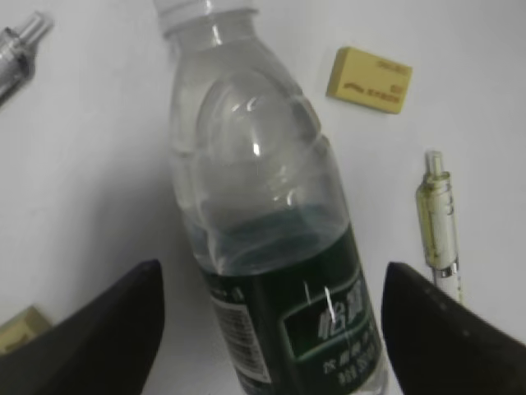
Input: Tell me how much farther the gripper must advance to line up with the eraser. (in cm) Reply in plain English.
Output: 6.6 centimeters.
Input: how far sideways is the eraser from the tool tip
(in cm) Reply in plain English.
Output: From here, 4.0 centimeters right.
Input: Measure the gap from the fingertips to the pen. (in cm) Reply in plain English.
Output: roughly 10.7 centimeters
